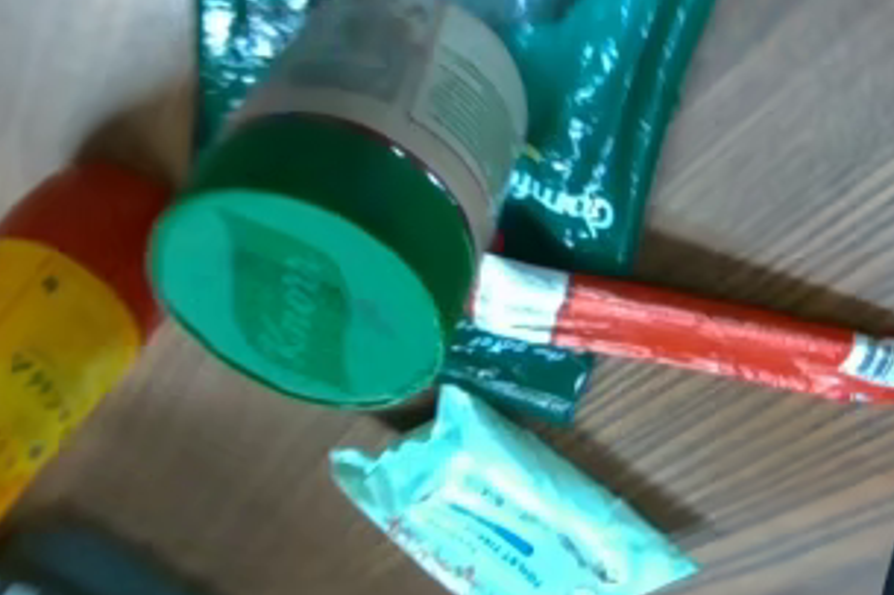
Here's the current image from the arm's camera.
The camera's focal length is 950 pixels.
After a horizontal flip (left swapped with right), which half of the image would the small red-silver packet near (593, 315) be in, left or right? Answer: left
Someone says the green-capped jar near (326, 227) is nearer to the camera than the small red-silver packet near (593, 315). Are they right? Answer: yes
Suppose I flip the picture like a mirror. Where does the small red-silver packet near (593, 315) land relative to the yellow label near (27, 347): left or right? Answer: left
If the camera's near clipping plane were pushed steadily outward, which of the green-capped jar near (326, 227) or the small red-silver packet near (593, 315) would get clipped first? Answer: the green-capped jar
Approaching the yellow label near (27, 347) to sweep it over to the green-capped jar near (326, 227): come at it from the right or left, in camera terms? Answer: left
